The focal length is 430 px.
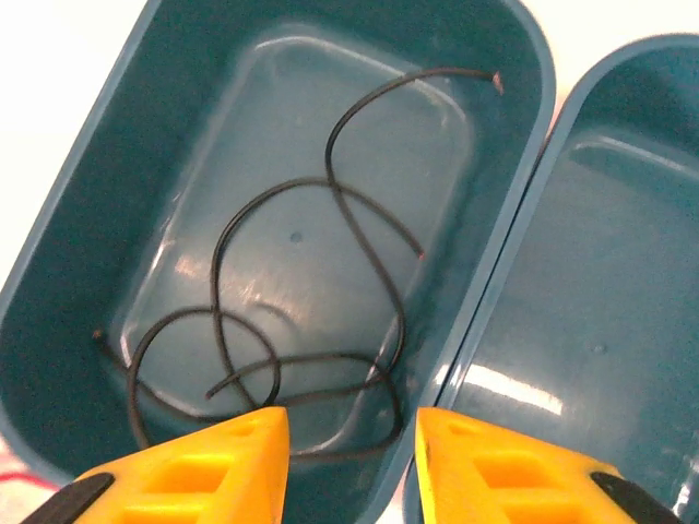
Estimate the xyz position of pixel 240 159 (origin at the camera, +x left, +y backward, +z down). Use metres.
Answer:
(0.058, -0.227, -0.056)

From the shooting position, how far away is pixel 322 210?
225 mm

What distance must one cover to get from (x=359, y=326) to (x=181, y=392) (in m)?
0.10

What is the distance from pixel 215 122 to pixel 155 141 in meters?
0.04

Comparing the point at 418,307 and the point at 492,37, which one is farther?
the point at 418,307

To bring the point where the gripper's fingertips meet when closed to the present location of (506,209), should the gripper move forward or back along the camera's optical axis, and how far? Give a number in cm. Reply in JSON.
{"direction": "forward", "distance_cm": 6.7}

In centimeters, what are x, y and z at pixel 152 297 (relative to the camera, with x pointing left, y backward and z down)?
(10.2, -22.1, 1.6)

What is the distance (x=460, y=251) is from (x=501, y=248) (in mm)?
35

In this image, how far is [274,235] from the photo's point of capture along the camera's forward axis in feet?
0.73

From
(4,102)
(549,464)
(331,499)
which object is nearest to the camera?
(549,464)

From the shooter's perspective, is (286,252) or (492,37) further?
(286,252)

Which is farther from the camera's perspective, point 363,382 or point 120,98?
point 363,382

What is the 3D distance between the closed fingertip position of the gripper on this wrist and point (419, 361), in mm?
91

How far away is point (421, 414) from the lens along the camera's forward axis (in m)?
0.09

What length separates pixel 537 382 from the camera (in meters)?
0.22

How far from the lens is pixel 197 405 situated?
0.22 metres

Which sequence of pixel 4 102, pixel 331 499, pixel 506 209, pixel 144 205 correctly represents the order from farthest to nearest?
pixel 4 102 > pixel 144 205 > pixel 331 499 > pixel 506 209

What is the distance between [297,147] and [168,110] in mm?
64

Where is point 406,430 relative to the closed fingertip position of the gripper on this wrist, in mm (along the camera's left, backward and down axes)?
(-20, -61, 24)

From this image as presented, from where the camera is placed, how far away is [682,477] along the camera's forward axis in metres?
0.21

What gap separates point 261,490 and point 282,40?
226mm

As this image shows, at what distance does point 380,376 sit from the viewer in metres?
0.21

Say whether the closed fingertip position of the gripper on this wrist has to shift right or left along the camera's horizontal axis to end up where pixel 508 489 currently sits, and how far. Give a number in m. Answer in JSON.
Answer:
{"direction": "right", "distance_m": 0.022}

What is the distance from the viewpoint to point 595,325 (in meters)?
0.22

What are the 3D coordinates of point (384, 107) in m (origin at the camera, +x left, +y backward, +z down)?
(-0.019, -0.228, -0.085)

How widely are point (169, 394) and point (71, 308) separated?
64 millimetres

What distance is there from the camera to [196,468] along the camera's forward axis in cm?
7.1
